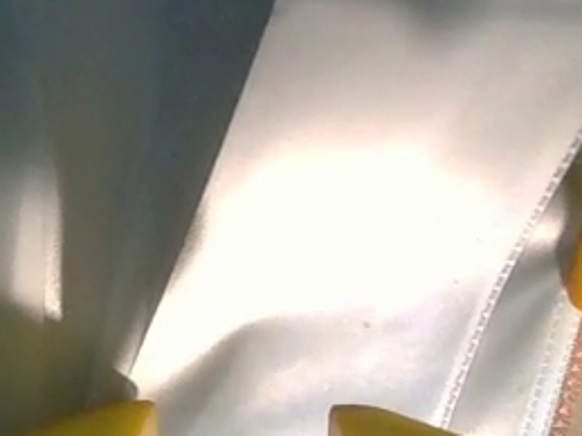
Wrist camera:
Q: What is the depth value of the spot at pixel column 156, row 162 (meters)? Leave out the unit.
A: 0.085
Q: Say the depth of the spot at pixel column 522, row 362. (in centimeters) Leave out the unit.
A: 14.6
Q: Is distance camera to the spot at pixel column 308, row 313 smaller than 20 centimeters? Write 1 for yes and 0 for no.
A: 1
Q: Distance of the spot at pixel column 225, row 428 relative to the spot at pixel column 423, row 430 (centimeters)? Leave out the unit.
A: 3.4
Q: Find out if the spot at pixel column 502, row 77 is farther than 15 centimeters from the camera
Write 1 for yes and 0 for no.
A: 0
